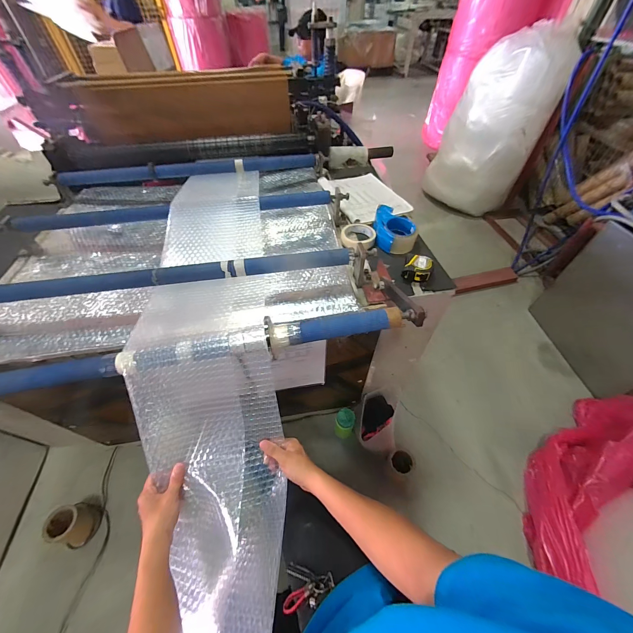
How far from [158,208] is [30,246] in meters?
0.360

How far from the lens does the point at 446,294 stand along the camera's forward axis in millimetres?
664

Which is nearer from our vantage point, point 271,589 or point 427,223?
point 271,589

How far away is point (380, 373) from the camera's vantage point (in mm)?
919

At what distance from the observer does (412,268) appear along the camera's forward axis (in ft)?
2.094

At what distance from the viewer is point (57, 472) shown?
106.1cm

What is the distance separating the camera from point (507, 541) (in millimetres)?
915

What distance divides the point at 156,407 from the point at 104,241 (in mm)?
598

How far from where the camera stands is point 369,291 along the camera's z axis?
63.6 centimetres

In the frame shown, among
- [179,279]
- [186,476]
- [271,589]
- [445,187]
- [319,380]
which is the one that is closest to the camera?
[271,589]

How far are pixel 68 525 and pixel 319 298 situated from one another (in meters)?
1.163

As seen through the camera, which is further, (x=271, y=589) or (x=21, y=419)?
(x=21, y=419)

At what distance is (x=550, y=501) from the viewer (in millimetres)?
906

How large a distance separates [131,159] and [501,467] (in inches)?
72.06

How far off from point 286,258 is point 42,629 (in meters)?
1.335

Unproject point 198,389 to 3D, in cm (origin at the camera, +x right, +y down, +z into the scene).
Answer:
(-20.1, 12.4, 46.0)

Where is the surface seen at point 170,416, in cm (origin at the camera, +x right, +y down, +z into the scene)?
(-24.8, 16.9, 45.9)

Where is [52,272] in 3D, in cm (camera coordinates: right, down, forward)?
(-67.4, -11.1, 69.0)

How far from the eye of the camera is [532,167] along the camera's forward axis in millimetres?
2004

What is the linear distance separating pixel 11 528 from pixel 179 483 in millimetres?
1089

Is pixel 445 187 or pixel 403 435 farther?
pixel 445 187

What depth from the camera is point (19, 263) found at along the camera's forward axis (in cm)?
72.1

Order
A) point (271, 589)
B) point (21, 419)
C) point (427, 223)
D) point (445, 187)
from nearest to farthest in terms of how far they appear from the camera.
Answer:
1. point (271, 589)
2. point (21, 419)
3. point (445, 187)
4. point (427, 223)
